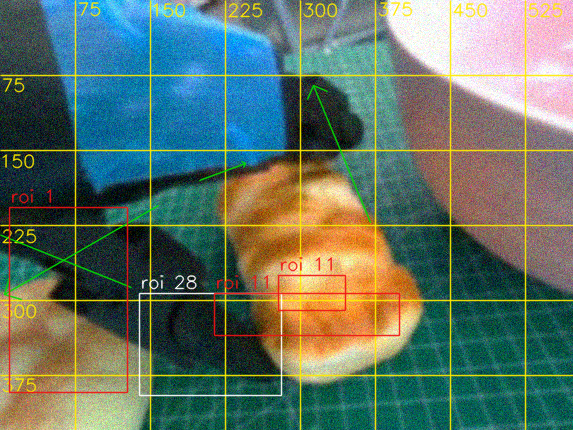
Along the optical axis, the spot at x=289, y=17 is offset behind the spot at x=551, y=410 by 922 millimetres.
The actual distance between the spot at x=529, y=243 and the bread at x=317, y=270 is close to 61 millimetres.
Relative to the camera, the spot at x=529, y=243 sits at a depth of 100 millimetres.
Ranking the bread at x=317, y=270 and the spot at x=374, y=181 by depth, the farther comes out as the spot at x=374, y=181.
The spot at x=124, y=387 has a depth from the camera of 117 millimetres.
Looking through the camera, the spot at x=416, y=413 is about 122 millimetres away.
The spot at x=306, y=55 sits 333 millimetres from the camera.
